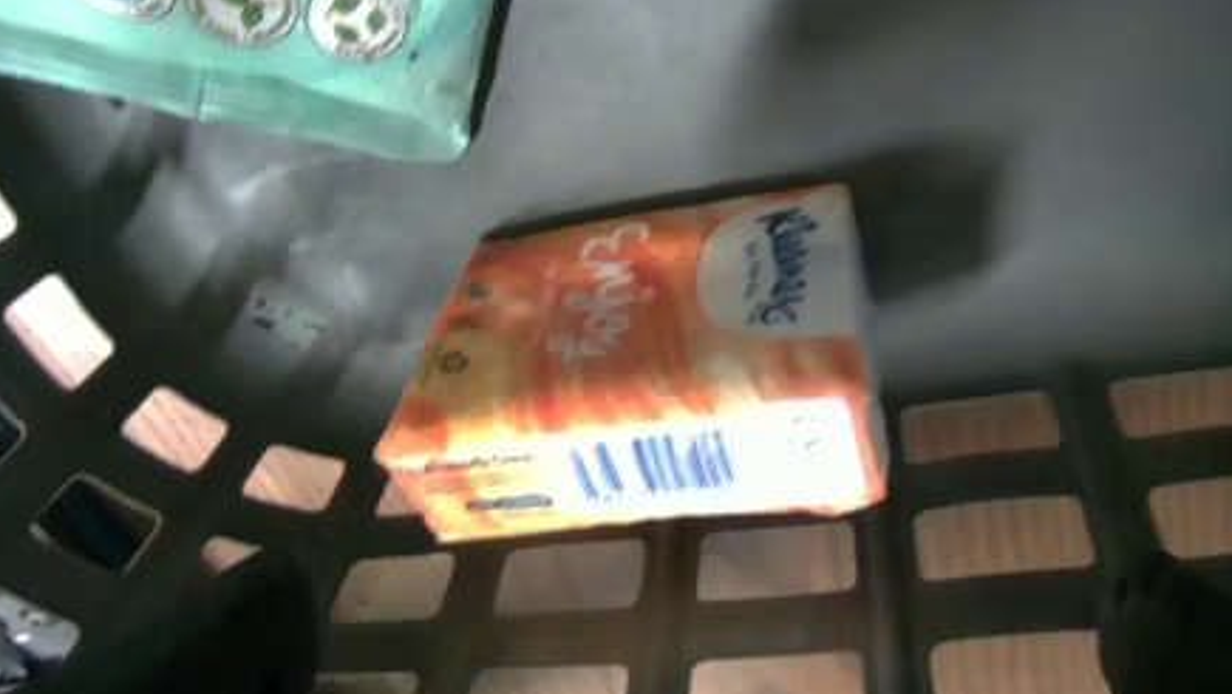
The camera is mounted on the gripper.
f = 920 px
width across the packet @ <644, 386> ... 73 mm.
